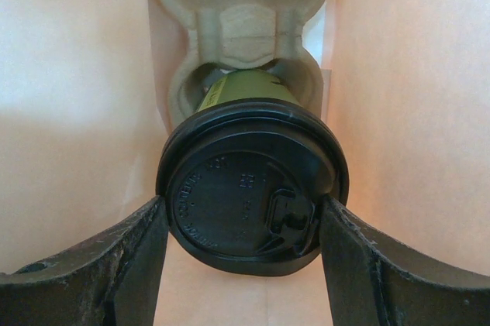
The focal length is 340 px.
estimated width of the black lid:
3.2 inches
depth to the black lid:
5.2 inches
